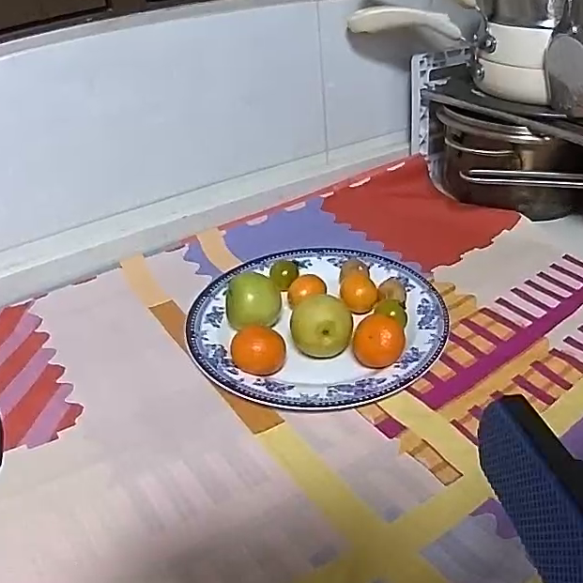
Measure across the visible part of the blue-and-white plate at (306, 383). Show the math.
Physical size ≈ 21.8 cm
Opposite edges: (186, 329), (448, 329)
Apparent size = 448 - 186 = 262 px
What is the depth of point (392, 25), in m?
0.606
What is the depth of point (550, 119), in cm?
53.6
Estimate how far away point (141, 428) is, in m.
0.400
